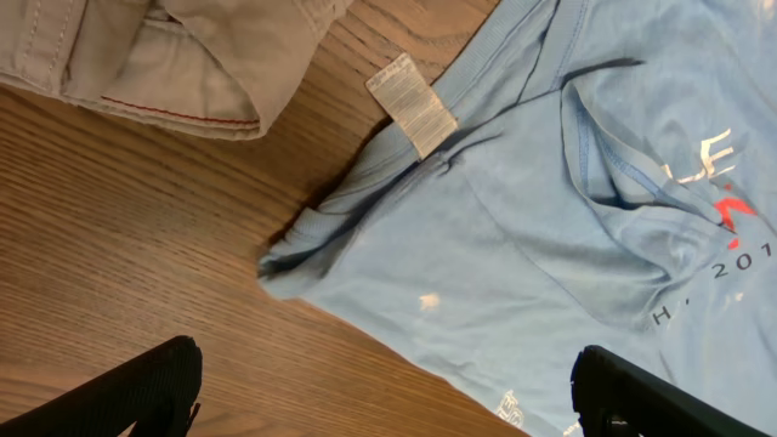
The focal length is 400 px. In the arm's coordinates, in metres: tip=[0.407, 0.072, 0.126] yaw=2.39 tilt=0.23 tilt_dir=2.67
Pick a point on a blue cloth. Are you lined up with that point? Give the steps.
Blue cloth: pixel (571, 236)
Going straight down, the gripper lands at: (336, 192)
Error right in the picture ~ 0.147 m
Error up in the picture ~ -0.037 m
Picture right, in the arm's axes = (cos(yaw), sin(yaw)) = (cos(2.39), sin(2.39)) = (-0.731, 0.683)
Picture up, in the arm's axes = (-sin(yaw), cos(yaw)) = (-0.683, -0.731)
Move = error right * picture right + error up * picture up = 0.147 * (-0.731, 0.683) + (-0.037) * (-0.683, -0.731) = (-0.082, 0.127) m
Goal = tip + move = (0.407, 0.072) + (-0.082, 0.127) = (0.325, 0.199) m
Length of the move = sqrt((-0.082)**2 + 0.127**2) = 0.151 m
Lined up (within 0.02 m)? 0.151 >= 0.02, so no
